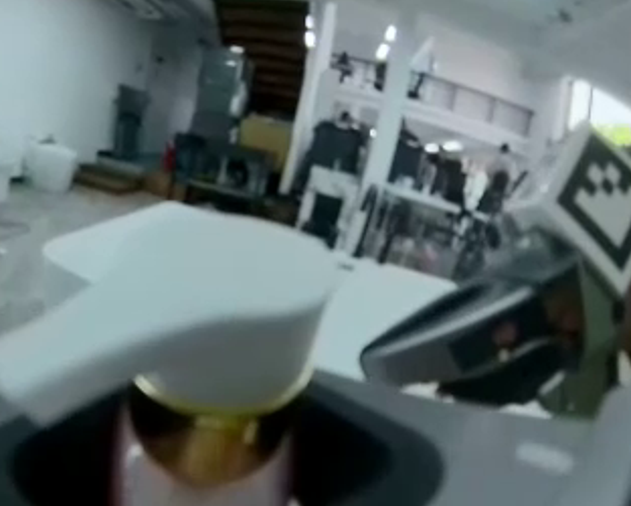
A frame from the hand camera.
The spot at column 152, row 81 — depth? [feet]
13.0 feet
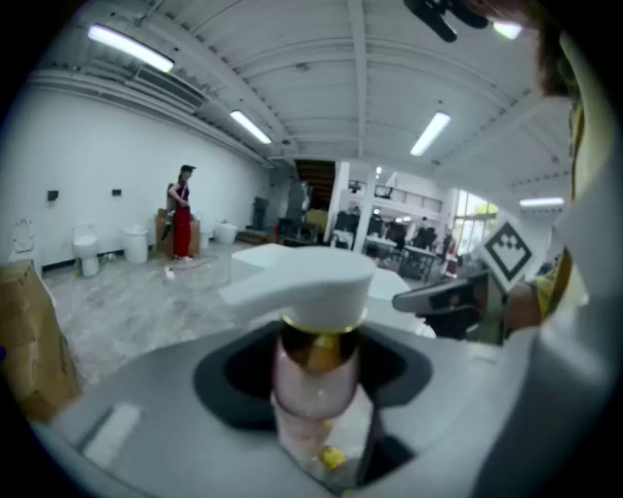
The spot at column 187, row 255 — depth? [feet]
6.4 feet
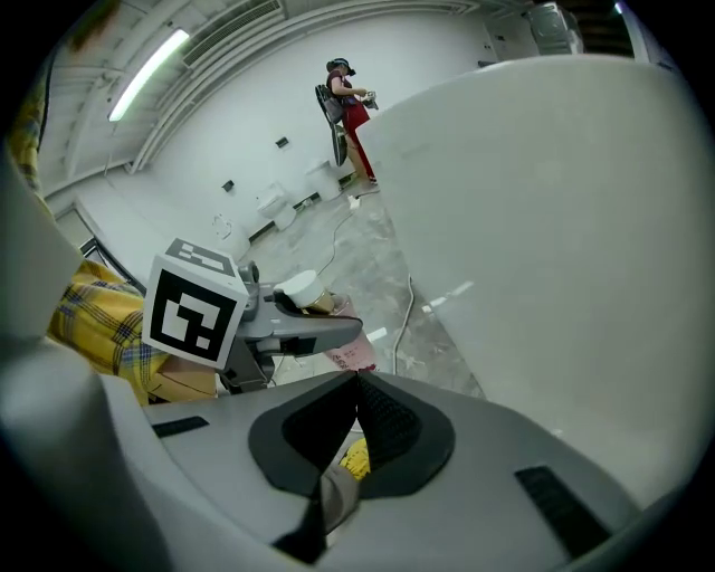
The spot at column 264, row 313 — depth? [feet]
0.4 feet
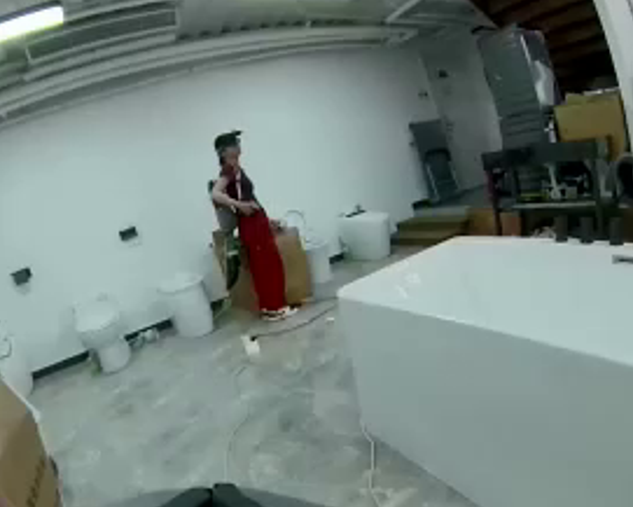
The spot at column 363, row 103 — depth? [feet]
14.4 feet
